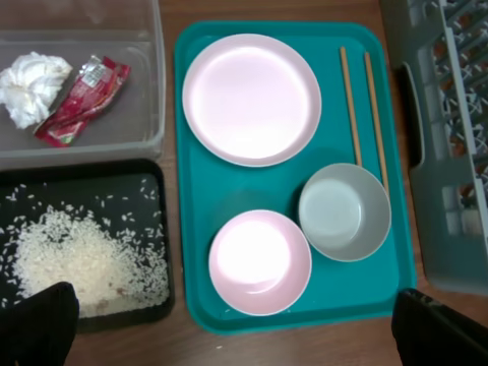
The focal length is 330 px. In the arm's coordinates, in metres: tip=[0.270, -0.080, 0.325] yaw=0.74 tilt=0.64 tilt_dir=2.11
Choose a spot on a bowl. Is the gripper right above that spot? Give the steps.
Bowl: pixel (259, 255)
Going straight down, the gripper lands at: (197, 254)
Error right in the picture ≈ 0.077 m
Error up in the picture ≈ -0.001 m
Picture right, in the arm's axes = (cos(yaw), sin(yaw)) = (cos(0.74), sin(0.74)) = (0.738, 0.674)
Picture up, in the arm's axes = (-sin(yaw), cos(yaw)) = (-0.674, 0.738)
Move = error right × picture right + error up × picture up = 0.077 × (0.738, 0.674) + (-0.001) × (-0.674, 0.738) = (0.058, 0.051) m
New position = tip + move = (0.270, -0.080) + (0.058, 0.051) = (0.328, -0.029) m
Distance to move = √(0.058² + 0.051²) = 0.077 m
Lined up (within 0.02 m)? 0.077 ≥ 0.02, so no
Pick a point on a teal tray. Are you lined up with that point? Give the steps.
Teal tray: pixel (352, 289)
Going straight down, the gripper lands at: (197, 254)
Error right in the picture ≈ 0.206 m
Error up in the picture ≈ -0.046 m
Picture right, in the arm's axes = (cos(yaw), sin(yaw)) = (cos(0.74), sin(0.74)) = (0.738, 0.674)
Picture up, in the arm's axes = (-sin(yaw), cos(yaw)) = (-0.674, 0.738)
Move = error right × picture right + error up × picture up = 0.206 × (0.738, 0.674) + (-0.046) × (-0.674, 0.738) = (0.183, 0.105) m
New position = tip + move = (0.270, -0.080) + (0.183, 0.105) = (0.453, 0.025) m
Distance to move = √(0.183² + 0.105²) = 0.211 m
Lined up (within 0.02 m)? 0.211 ≥ 0.02, so no
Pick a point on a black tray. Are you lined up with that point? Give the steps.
Black tray: pixel (80, 184)
Going straight down, the gripper lands at: (197, 254)
Error right in the picture ≈ -0.148 m
Error up in the picture ≈ 0.085 m
Picture right, in the arm's axes = (cos(yaw), sin(yaw)) = (cos(0.74), sin(0.74)) = (0.738, 0.674)
Picture up, in the arm's axes = (-sin(yaw), cos(yaw)) = (-0.674, 0.738)
Move = error right × picture right + error up × picture up = -0.148 × (0.738, 0.674) + 0.085 × (-0.674, 0.738) = (-0.167, -0.037) m
New position = tip + move = (0.270, -0.080) + (-0.167, -0.037) = (0.103, -0.117) m
Distance to move = √((-0.167)² + (-0.037)²) = 0.171 m
Lined up (within 0.02 m)? 0.171 ≥ 0.02, so no
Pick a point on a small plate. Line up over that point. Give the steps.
Small plate: pixel (250, 93)
Going straight down, the gripper lands at: (197, 254)
Error right in the picture ≈ 0.066 m
Error up in the picture ≈ 0.217 m
Picture right, in the arm's axes = (cos(yaw), sin(yaw)) = (cos(0.74), sin(0.74)) = (0.738, 0.674)
Picture up, in the arm's axes = (-sin(yaw), cos(yaw)) = (-0.674, 0.738)
Move = error right × picture right + error up × picture up = 0.066 × (0.738, 0.674) + 0.217 × (-0.674, 0.738) = (-0.098, 0.205) m
New position = tip + move = (0.270, -0.080) + (-0.098, 0.205) = (0.172, 0.125) m
Distance to move = √((-0.098)² + 0.205²) = 0.227 m
Lined up before the move (within 0.02 m)? 0.227 ≥ 0.02, so no
